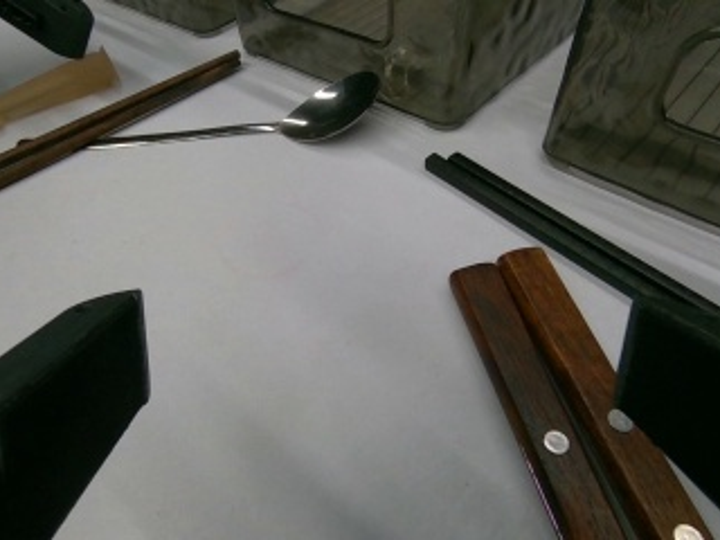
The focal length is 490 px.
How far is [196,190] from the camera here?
20.7cm

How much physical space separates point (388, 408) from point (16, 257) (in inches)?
6.33

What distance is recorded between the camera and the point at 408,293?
0.544 ft

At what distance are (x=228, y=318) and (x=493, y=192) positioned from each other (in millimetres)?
110

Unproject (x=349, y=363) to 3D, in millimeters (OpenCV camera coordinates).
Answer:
(-3, 29, 150)

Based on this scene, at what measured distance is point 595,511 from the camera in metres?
0.114

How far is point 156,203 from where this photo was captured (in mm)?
203

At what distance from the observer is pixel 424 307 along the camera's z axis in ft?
0.532

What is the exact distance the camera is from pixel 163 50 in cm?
29.5

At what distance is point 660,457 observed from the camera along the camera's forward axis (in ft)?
0.397

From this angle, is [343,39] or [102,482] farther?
[343,39]

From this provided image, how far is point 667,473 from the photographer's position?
119 mm

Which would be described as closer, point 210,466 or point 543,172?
point 210,466

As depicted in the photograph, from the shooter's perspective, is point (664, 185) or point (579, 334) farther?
point (664, 185)

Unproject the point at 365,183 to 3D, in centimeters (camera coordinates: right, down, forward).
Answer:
(0.2, -3.6, 20.3)

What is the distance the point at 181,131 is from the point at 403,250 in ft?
0.443

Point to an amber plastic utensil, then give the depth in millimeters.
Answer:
(39,91), 252 millimeters

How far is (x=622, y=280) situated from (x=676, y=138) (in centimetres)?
5.0
